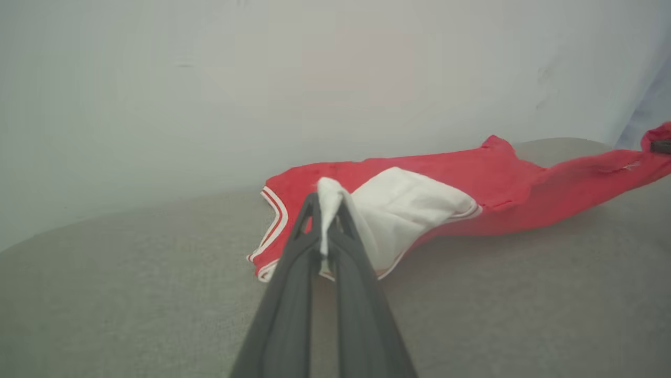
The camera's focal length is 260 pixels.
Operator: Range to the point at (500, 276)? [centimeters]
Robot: 24.3 centimeters.
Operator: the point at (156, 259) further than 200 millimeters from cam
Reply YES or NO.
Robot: YES.
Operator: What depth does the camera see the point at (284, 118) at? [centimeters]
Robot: 51.0 centimeters.
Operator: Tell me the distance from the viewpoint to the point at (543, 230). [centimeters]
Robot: 29.2 centimeters.
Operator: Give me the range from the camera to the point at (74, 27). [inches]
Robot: 14.1 inches.
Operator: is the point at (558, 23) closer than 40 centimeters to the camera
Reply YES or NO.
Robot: NO.
